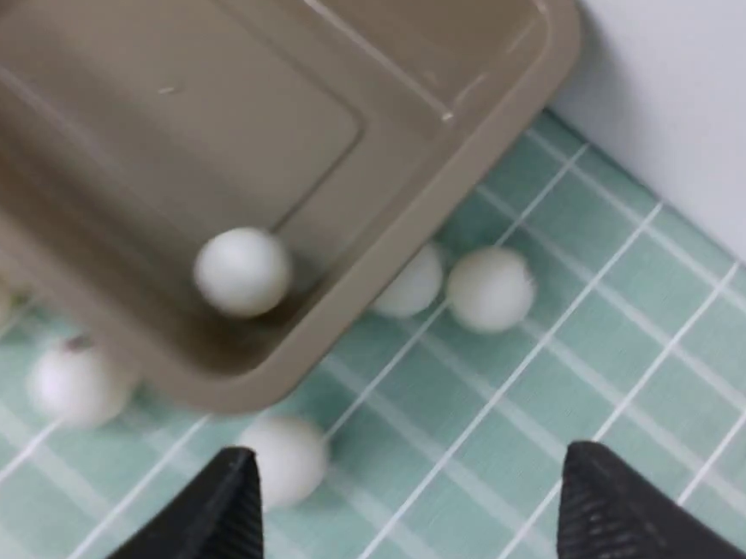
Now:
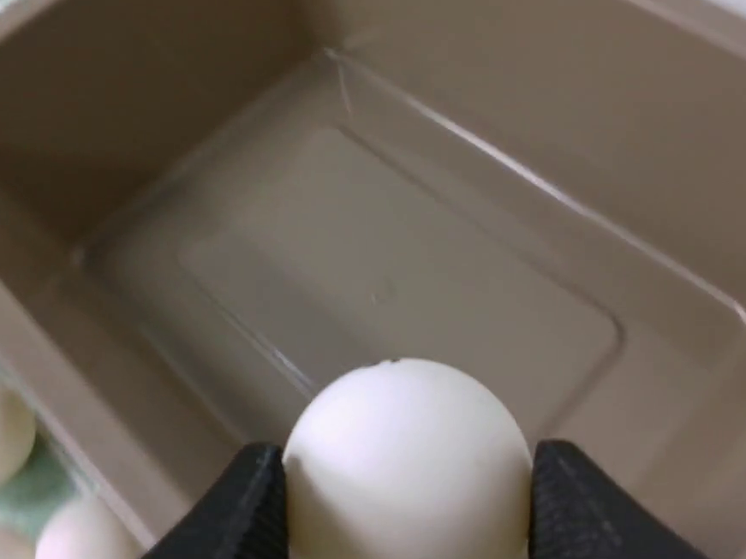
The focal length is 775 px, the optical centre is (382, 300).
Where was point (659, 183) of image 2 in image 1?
[393, 4]
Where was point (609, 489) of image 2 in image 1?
on the gripper
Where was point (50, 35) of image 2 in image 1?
out of view
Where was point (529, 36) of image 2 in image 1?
out of view
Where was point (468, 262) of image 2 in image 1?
[246, 59]
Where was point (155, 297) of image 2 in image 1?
out of view
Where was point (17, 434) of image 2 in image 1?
out of view
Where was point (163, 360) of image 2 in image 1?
out of view
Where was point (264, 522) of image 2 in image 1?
on the gripper
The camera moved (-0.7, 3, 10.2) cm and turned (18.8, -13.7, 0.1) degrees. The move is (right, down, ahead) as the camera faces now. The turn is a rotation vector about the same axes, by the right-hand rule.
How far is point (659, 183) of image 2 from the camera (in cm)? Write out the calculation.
Same point in image 1: (393, 4)
Lens distortion: small
With the camera's turn undone = (393, 4) rotated by (-18.8, 13.7, -0.1) degrees = (577, 268)
Shift in y = 268 - 183 = 85 px
Pixels from centre = 268 - 300 = -32 px
Depth = (focal length * move down - pixels from centre * move ahead) / shift = (775 * 3 - (-32) * 10.2) / 85 = (2325 - (-326.4)) / 85 = 2651.4 / 85 = 31.2 cm
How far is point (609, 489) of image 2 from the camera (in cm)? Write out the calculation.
Same point in image 1: it moves with the camera, so can't triangulate
Depth ≈ 9.9 cm
